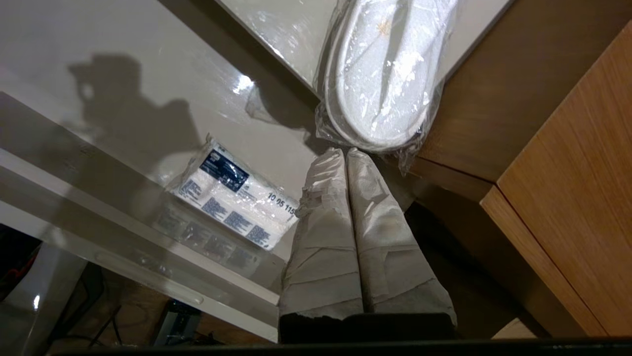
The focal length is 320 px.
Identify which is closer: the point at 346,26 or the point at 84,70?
the point at 346,26

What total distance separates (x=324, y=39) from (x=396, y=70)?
80 mm

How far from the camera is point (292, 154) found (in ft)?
1.836

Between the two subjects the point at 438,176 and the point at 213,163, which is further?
the point at 213,163

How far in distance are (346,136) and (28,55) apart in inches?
16.44

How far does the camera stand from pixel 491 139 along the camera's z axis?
284 millimetres

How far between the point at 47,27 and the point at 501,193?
54.6cm

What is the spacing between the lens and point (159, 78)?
1.497 feet

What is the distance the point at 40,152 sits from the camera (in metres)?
0.350

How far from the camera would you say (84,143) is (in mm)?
439

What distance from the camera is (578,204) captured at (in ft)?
0.953

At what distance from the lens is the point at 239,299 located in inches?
15.74

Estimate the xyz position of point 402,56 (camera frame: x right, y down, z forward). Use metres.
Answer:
(0.081, -0.116, 0.300)

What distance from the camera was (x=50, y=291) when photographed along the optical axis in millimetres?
648

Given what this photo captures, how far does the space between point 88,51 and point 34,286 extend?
1.674ft

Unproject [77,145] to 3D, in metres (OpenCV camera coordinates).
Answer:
(-0.319, -0.045, 0.420)

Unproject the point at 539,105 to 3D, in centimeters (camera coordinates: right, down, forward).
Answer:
(18.9, -6.2, 26.7)

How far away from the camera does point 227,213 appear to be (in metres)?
0.516

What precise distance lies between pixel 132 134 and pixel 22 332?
527 millimetres

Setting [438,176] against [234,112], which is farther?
[234,112]

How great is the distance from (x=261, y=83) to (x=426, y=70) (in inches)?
10.98
